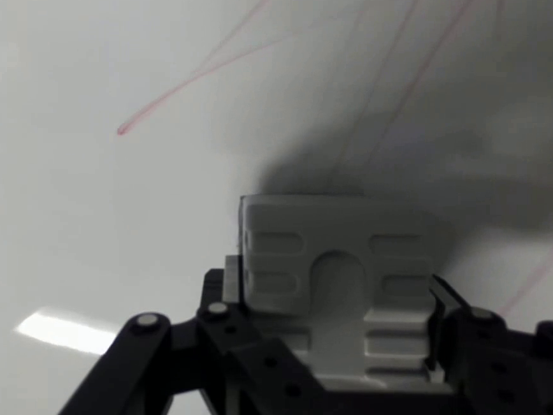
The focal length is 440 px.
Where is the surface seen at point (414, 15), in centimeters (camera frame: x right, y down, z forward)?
(4.5, -6.3, 15.0)

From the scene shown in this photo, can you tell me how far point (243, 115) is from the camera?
0.160 m

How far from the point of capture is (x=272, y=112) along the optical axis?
0.522 feet

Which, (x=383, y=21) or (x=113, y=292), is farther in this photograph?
(x=113, y=292)

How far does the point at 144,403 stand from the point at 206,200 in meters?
0.086

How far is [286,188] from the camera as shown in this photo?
0.548 ft

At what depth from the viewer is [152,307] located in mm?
182

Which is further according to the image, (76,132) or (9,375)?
(9,375)

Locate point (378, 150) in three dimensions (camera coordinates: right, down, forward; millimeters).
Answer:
(36, -21, 164)

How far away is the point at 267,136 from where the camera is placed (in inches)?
6.36

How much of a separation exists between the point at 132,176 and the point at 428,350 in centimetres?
12.0

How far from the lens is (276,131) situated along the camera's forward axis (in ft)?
0.528

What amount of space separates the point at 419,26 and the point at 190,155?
8.9cm

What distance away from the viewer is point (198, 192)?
16.6 centimetres

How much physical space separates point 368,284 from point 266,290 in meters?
0.030

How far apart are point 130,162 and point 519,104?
140mm

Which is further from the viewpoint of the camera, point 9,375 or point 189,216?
point 9,375

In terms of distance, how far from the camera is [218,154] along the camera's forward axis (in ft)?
0.528

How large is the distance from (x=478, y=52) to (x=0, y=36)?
17.6 centimetres

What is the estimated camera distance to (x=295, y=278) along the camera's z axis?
0.129 metres

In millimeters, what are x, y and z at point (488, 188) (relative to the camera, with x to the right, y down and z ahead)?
(76, -7, 168)
